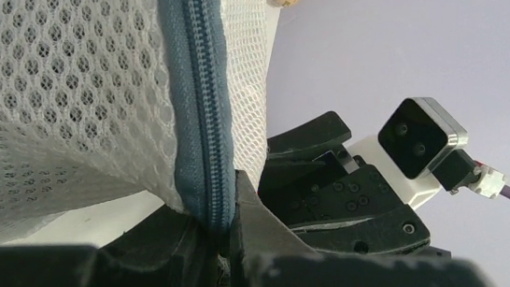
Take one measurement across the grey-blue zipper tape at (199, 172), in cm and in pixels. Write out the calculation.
Real span ~ 1.2 cm
Edge pixels: (169, 68), (226, 63)
Apparent span = sqrt((226 - 169)**2 + (68 - 63)**2) = 57 px
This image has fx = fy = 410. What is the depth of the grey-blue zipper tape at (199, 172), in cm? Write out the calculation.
Distance from the camera = focal length * real span / apparent span = 410 * 1.2 / 57 = 8.6 cm
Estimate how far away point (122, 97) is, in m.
0.09
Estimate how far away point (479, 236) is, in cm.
67.5
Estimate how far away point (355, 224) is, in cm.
22.4
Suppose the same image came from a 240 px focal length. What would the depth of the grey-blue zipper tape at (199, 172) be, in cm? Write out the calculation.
Distance from the camera = focal length * real span / apparent span = 240 * 1.2 / 57 = 5.1 cm
